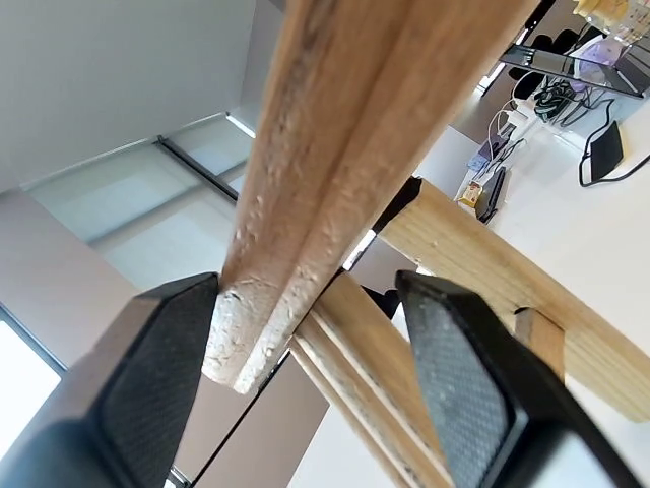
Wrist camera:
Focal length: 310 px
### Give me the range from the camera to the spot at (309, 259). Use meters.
0.087

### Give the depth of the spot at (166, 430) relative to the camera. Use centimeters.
7.1

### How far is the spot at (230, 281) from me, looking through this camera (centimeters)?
9.7

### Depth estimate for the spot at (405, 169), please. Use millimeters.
70

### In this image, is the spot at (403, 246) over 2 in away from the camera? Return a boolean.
True

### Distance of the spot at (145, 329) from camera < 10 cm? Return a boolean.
True

